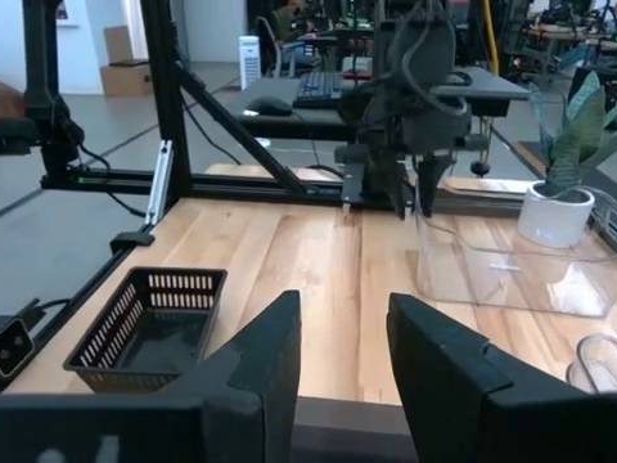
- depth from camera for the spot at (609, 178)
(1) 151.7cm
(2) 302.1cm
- 2
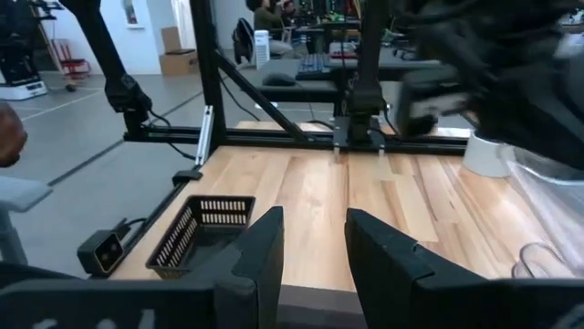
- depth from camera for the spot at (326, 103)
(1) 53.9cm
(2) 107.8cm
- 2
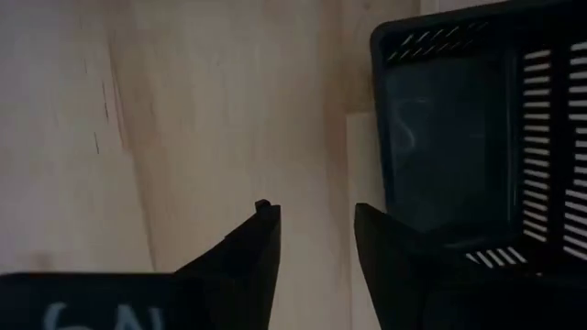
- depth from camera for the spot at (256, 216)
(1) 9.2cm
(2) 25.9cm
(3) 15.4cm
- 1
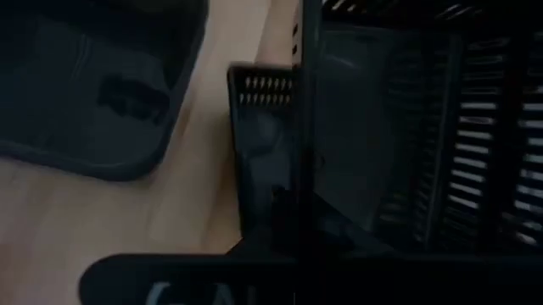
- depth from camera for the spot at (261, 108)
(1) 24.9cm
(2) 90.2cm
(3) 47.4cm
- 1
